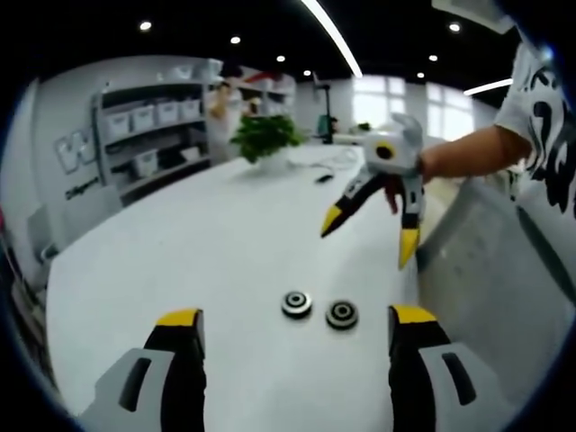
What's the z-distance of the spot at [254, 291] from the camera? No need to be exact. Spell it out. Twenty-nine centimetres.
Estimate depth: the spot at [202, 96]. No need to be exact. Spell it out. Two hundred eleven centimetres.
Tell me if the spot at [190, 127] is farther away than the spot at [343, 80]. Nope.
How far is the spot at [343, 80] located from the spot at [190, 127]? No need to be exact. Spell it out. Four hundred twenty-six centimetres.
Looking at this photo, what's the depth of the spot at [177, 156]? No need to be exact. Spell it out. Two hundred nine centimetres.
